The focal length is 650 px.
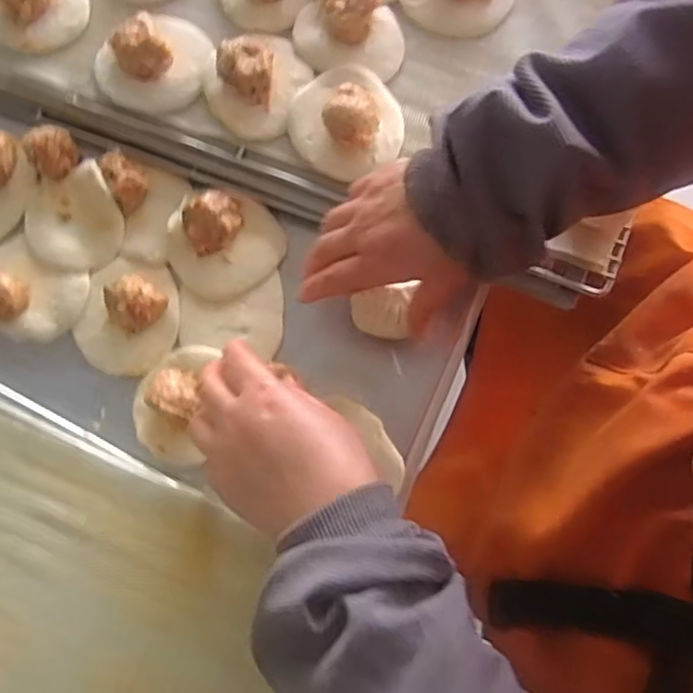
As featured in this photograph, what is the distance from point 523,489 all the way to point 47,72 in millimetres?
515

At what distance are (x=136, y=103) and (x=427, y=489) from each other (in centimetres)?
45.9

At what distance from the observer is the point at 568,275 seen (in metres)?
0.478

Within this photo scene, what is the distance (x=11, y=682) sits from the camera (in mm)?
396

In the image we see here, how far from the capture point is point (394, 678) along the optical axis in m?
0.276

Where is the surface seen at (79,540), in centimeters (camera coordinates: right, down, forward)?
(-17.1, 12.4, 41.8)

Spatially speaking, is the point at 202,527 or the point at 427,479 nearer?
the point at 202,527

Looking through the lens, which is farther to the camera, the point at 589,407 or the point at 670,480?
the point at 589,407

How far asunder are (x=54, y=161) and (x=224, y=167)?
0.469ft

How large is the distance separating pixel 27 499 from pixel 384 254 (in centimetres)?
27.9

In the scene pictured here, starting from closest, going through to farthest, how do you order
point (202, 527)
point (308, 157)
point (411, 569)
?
point (411, 569) < point (202, 527) < point (308, 157)

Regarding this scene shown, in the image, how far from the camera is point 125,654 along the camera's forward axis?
0.401 m

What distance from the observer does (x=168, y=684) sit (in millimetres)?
394

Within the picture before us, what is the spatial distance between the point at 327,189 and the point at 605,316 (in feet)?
0.871

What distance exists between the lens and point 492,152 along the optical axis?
1.091 ft

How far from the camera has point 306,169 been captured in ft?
1.668

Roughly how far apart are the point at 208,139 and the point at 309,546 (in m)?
0.343

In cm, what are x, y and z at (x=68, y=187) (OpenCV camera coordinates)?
(-23.0, -13.2, 54.1)

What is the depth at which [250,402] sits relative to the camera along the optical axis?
36.1 cm

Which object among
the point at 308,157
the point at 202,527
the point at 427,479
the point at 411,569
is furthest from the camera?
the point at 427,479

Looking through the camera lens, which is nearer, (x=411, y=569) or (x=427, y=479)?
(x=411, y=569)

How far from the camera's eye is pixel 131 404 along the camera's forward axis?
518mm

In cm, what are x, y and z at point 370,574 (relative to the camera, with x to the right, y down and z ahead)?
(1.1, 10.3, 29.4)
